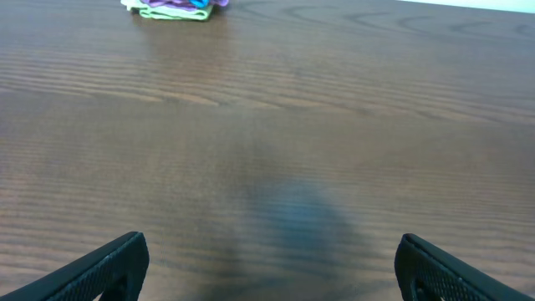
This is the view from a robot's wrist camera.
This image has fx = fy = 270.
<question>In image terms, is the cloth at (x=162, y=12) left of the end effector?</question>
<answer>yes</answer>
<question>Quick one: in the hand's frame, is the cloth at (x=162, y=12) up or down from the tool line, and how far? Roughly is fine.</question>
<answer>up 80 millimetres</answer>
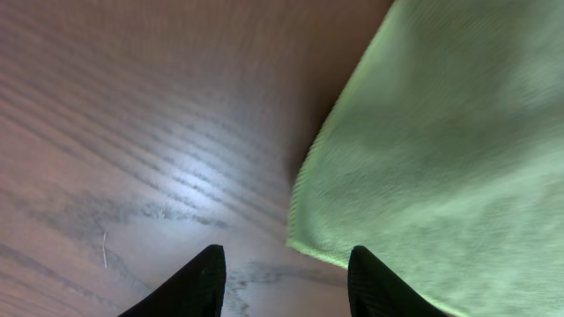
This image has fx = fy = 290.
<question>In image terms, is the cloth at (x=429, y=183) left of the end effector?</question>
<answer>no</answer>
